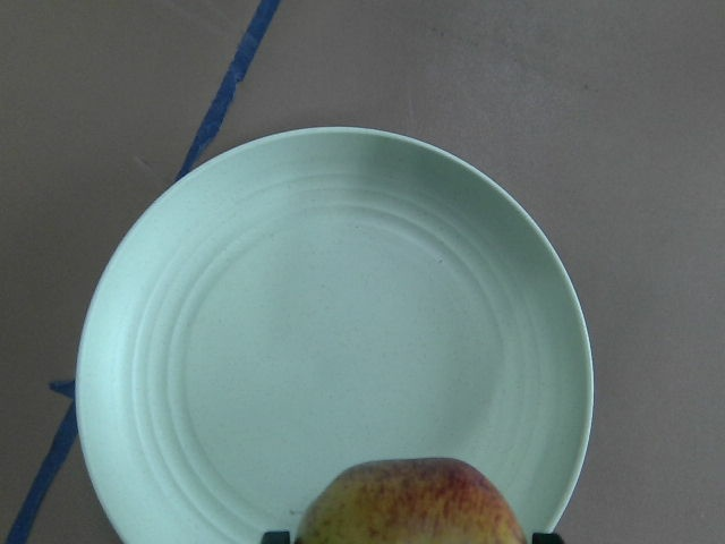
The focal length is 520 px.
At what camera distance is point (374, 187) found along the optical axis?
0.861 feet

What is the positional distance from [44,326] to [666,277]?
1.049 ft

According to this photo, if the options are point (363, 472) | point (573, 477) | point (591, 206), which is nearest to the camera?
point (363, 472)

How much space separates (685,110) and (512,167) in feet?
0.325

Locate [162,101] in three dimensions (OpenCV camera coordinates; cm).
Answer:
(-10.8, -9.1, 28.1)

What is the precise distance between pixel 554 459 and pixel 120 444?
0.197 m

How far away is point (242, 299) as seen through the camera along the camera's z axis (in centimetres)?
26.1

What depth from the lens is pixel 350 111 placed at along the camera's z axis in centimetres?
28.0

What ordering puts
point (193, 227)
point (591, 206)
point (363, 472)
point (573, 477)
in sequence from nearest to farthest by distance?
point (363, 472)
point (573, 477)
point (193, 227)
point (591, 206)

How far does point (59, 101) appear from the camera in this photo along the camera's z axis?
28.2 cm

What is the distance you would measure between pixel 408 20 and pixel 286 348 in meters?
0.188

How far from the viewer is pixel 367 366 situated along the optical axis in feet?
0.849

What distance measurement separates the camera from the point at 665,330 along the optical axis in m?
0.265

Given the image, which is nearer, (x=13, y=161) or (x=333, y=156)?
(x=333, y=156)

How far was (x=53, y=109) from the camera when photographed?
281 millimetres

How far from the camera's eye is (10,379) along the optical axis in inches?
10.42

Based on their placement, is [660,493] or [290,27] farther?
[290,27]

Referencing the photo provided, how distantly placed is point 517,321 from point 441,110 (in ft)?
0.387

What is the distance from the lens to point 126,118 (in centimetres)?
28.0

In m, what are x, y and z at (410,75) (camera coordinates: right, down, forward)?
(0.025, -0.105, 0.282)

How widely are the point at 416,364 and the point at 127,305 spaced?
140 millimetres

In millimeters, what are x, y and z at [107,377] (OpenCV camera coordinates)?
(-118, 49, 240)
